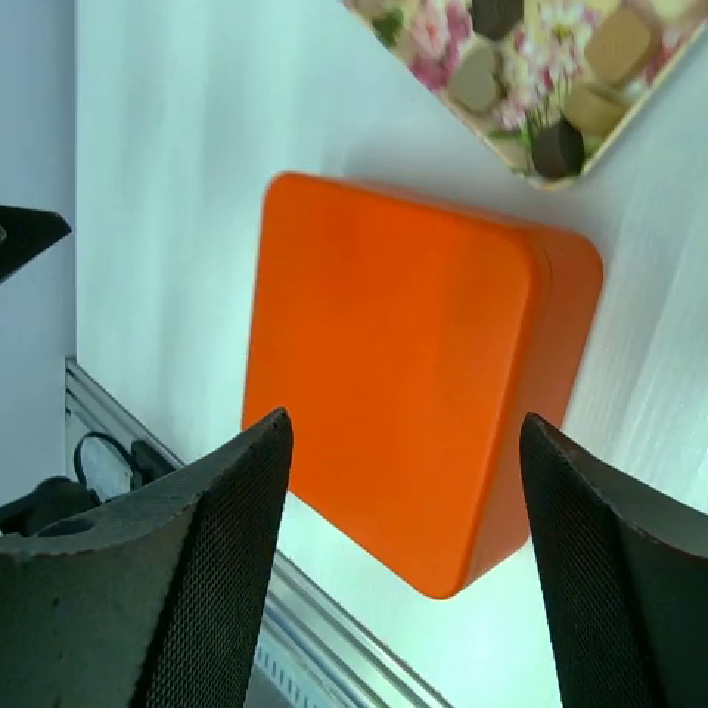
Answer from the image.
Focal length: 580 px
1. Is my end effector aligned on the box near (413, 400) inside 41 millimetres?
no
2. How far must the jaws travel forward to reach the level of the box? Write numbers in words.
seventy-five millimetres
